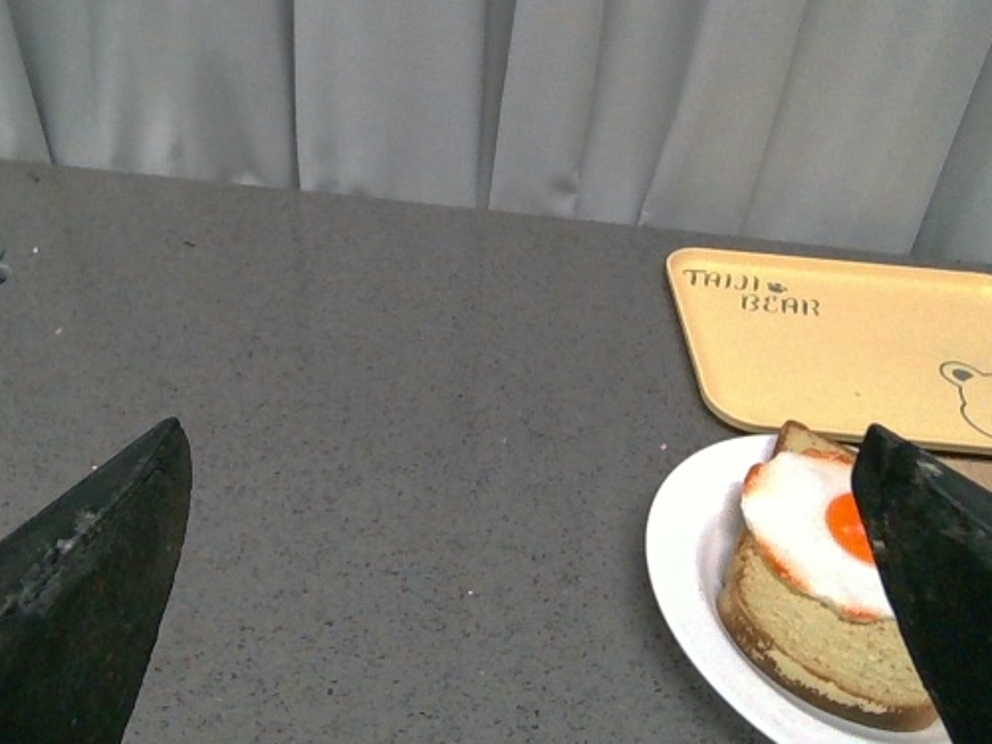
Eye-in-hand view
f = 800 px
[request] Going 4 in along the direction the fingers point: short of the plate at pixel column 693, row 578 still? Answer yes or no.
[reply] yes
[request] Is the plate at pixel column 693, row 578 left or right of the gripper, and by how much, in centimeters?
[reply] right: 11.4 cm
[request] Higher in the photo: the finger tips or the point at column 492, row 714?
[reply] the finger tips
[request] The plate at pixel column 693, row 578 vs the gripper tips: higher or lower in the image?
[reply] lower
